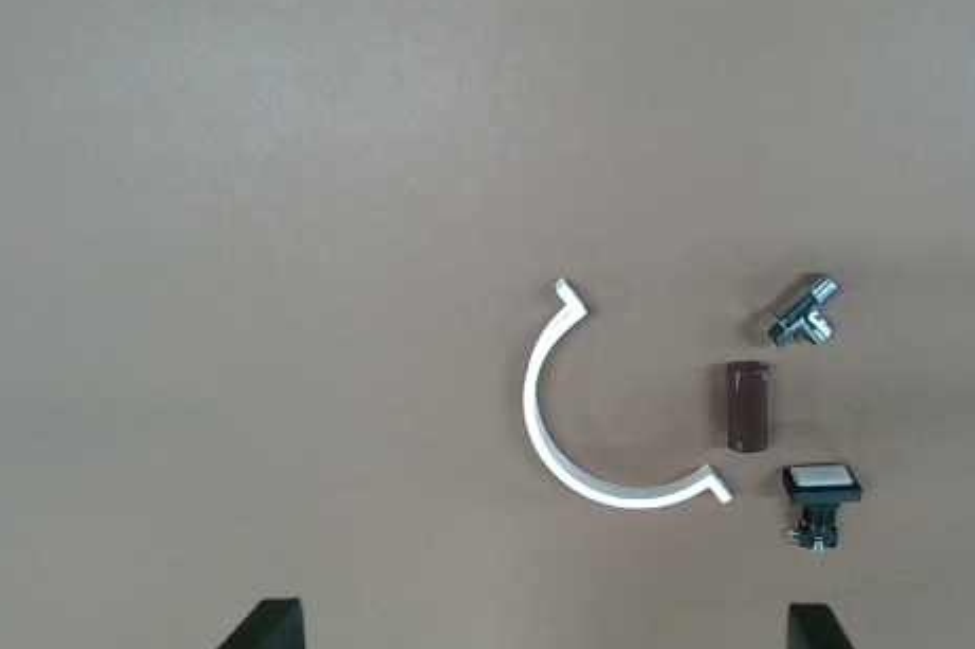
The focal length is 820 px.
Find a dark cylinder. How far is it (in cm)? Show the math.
Location: (747, 377)
Opposite edges: (746, 362), (746, 451)
Span in pixels = 451 - 362 = 89 px
Real span ≈ 6.4 cm
Depth = focal length × real span / span in pixels = 820 × 6.4 / 89 = 59.0 cm
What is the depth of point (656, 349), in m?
0.594
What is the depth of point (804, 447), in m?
0.611
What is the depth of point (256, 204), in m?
0.570
